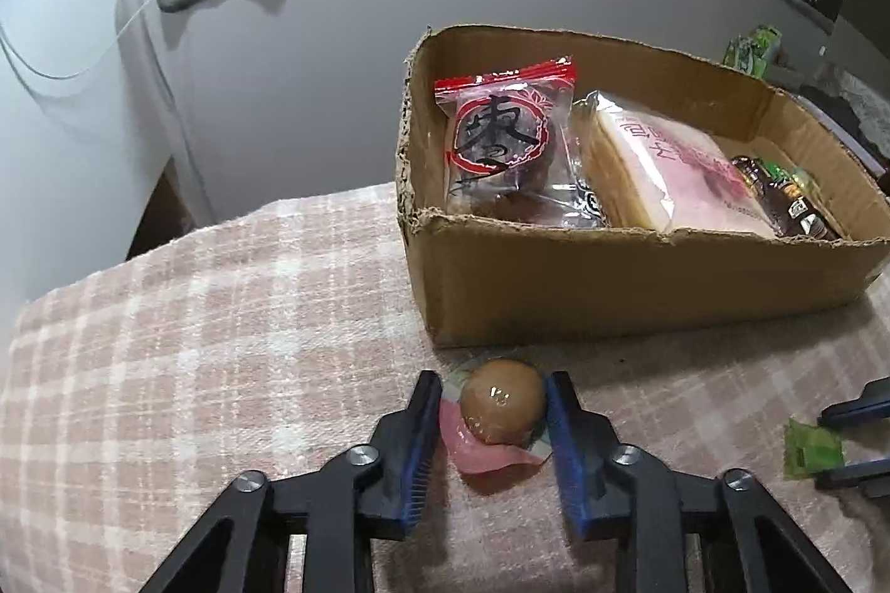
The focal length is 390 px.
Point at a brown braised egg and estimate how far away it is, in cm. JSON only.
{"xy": [503, 399], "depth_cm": 10.9}
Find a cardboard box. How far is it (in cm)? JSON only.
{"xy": [486, 281], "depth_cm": 10.0}
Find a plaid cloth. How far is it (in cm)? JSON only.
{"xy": [259, 340], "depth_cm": 13.0}
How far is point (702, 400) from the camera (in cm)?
12.9
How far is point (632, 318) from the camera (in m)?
0.127
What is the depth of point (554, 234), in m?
0.085
